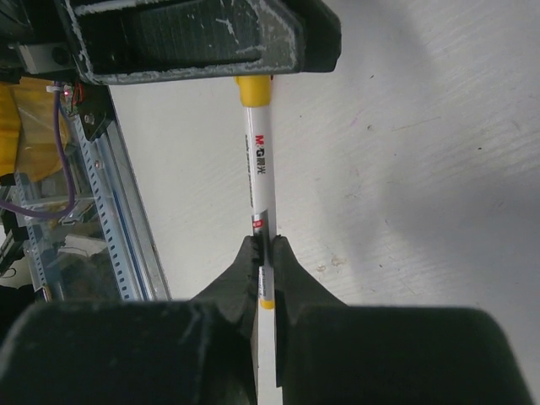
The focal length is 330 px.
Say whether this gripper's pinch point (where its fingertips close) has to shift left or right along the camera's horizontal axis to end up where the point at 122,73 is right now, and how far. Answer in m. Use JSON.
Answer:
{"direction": "left", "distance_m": 0.050}

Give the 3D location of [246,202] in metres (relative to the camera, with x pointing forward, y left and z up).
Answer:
(0.246, 0.018, 0.001)

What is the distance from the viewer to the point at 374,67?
172 mm

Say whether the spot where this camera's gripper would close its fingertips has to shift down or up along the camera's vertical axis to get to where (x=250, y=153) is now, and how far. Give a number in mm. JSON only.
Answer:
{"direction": "up", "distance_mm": 37}

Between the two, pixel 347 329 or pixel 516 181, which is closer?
pixel 347 329

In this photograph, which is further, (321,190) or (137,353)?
(321,190)

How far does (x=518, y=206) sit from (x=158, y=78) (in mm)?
153

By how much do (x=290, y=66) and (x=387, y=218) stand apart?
11.4 cm

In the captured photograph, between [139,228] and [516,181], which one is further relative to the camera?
[139,228]

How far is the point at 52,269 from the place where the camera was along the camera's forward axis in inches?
24.20

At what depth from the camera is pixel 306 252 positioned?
215 millimetres

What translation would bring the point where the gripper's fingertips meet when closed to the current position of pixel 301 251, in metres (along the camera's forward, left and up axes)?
(0.069, -0.022, -0.014)

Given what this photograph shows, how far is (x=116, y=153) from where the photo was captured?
37.7cm

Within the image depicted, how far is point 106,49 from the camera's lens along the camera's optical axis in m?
0.12

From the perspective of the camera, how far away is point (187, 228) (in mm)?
299

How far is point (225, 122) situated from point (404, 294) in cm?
17.0

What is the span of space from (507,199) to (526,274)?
33 mm

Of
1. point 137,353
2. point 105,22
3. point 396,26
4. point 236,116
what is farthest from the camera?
point 236,116

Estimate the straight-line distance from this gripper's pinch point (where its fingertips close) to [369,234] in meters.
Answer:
0.07

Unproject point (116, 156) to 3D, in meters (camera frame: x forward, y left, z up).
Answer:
(0.377, 0.178, 0.056)

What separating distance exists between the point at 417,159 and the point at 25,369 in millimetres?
169

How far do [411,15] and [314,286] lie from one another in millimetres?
144

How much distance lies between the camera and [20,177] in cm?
67.4

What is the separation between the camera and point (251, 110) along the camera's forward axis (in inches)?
4.51

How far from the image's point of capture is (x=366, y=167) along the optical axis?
182 mm

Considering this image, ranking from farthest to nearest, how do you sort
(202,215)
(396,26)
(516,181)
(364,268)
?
1. (202,215)
2. (364,268)
3. (396,26)
4. (516,181)

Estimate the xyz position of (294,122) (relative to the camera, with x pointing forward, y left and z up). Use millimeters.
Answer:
(209, -14, 52)
